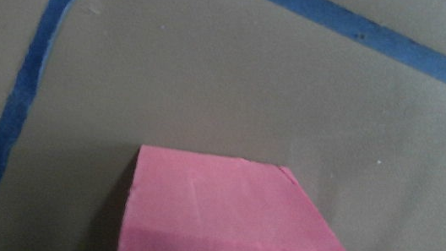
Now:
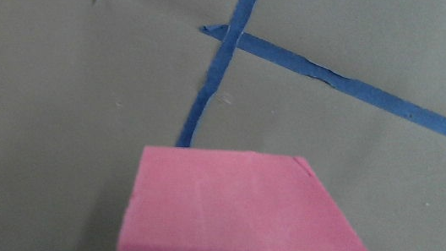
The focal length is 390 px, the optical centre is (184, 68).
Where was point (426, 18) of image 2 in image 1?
out of view
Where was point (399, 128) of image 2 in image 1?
[346, 55]
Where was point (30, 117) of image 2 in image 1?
out of view
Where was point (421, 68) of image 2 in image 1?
out of view
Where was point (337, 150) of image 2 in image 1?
[257, 86]
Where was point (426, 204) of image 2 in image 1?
[380, 163]
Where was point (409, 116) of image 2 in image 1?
[360, 37]
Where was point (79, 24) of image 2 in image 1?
out of view
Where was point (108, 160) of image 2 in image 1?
out of view
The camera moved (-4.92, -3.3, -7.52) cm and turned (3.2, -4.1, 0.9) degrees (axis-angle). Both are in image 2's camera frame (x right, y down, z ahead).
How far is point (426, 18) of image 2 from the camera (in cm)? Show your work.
In image 1: out of view, so can't triangulate
Estimated depth ≈ 22.2 cm
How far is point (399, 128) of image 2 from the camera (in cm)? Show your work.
In image 1: (346, 55)
Lens distortion: small
With the camera's turn undone = (346, 55) rotated by (-3.2, 4.1, -0.9) degrees = (380, 74)
Disparity in y = 74 - 128 = -54 px
Pixels from centre = 74 - 68 = 6 px
Depth = (focal length · move down - pixels from centre · move ahead) / disparity = (390 · (-3.3) - 6 · (-7.52)) / (-54) = (-1287 - (-45.12)) / (-54) = -1241.88 / (-54) = 23.0 cm
